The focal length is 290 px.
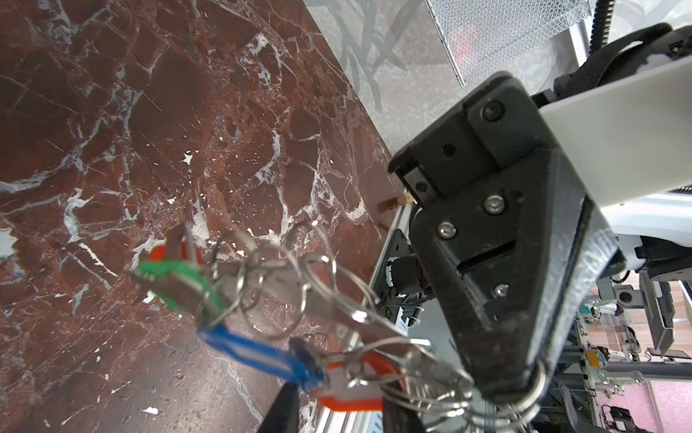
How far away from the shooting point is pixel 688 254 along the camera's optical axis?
31.5 centimetres

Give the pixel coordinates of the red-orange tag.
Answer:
(355,391)

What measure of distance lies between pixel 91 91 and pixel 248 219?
0.590ft

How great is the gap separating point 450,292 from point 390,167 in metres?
0.072

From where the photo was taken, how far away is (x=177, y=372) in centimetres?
25.9

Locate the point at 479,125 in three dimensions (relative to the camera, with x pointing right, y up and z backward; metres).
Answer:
(0.054, 0.034, -0.123)

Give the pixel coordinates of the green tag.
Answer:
(190,271)

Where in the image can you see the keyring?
(322, 307)

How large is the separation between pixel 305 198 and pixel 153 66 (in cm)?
22.8

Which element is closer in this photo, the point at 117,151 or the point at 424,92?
the point at 117,151

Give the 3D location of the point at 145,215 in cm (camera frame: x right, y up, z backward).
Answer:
(-18.8, 0.1, -27.4)

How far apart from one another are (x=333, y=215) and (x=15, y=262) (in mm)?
349

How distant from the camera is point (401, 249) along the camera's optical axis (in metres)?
0.604

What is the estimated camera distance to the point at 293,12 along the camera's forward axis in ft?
1.773

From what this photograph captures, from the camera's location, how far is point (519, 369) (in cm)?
7.3

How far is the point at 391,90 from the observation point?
679mm

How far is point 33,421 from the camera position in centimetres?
19.0

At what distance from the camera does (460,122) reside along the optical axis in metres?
0.133

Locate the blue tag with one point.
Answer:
(254, 351)

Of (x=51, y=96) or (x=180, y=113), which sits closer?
(x=51, y=96)

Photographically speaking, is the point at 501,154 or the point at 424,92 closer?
the point at 501,154
